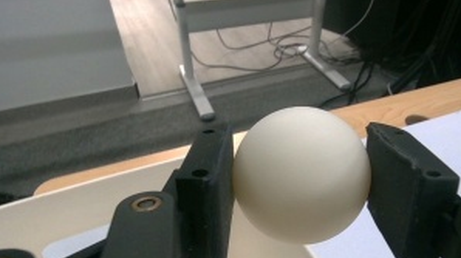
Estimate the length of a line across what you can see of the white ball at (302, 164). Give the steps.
Physical size ≈ 4.5 cm
Edges: (302, 107), (302, 243)
Apparent size = 243 - 107 = 136 px
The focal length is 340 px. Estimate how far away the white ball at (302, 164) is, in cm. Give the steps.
Distance = focal length · physical size / apparent size = 340 · 4.5 / 136 = 11.2 cm
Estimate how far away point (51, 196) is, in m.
0.184
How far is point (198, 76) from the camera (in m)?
1.939
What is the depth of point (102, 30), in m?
1.499
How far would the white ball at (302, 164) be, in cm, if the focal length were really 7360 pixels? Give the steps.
Distance = focal length · physical size / apparent size = 7360 · 4.5 / 136 = 243.5 cm
